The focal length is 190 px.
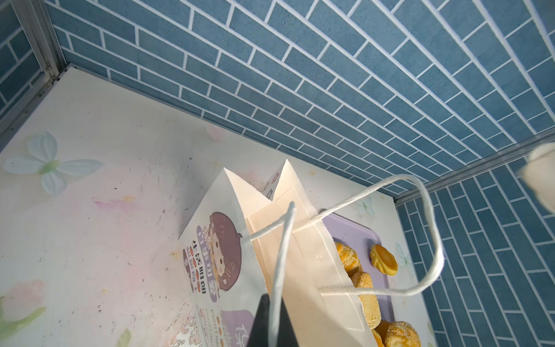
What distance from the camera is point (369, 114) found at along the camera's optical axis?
55.8cm

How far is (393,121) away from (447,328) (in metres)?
0.720

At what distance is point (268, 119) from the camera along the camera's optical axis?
577mm

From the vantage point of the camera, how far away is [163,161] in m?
0.440

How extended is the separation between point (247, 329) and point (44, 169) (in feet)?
1.421

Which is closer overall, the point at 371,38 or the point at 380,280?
the point at 371,38

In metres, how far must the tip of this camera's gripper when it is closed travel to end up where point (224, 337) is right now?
0.151

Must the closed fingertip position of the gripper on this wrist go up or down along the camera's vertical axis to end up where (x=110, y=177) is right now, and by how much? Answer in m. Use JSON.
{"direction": "up", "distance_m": 0.072}

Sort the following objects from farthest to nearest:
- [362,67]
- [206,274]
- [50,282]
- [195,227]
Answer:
1. [362,67]
2. [50,282]
3. [195,227]
4. [206,274]

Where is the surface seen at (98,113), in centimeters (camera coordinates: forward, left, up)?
(41.7, 36.8, 15.2)

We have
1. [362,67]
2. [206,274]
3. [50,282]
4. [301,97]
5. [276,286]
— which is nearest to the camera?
[276,286]

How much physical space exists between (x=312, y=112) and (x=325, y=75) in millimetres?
103

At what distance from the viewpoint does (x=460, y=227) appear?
0.738 meters

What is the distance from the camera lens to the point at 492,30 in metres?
0.383

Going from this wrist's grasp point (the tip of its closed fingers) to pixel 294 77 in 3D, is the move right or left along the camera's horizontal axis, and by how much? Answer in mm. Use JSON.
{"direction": "right", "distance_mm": 57}

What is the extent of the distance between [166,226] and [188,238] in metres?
0.113

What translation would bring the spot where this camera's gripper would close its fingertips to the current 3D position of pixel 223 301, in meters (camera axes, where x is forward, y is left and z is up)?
(0.103, 0.048, -0.055)

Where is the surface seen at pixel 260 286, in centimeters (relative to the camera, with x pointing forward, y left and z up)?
(13.5, 0.7, -6.4)

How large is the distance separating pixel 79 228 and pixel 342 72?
1.955 ft

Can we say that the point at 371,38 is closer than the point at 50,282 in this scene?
No

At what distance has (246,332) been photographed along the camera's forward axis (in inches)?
6.13

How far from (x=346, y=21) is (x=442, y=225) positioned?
81.8 cm

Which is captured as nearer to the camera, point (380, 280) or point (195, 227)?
point (195, 227)

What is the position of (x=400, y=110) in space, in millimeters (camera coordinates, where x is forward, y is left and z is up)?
(543, -362, 203)

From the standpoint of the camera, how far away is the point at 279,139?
64.7 centimetres

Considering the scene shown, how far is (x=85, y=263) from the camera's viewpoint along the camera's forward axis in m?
0.311

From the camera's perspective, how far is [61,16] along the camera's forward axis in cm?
37.9
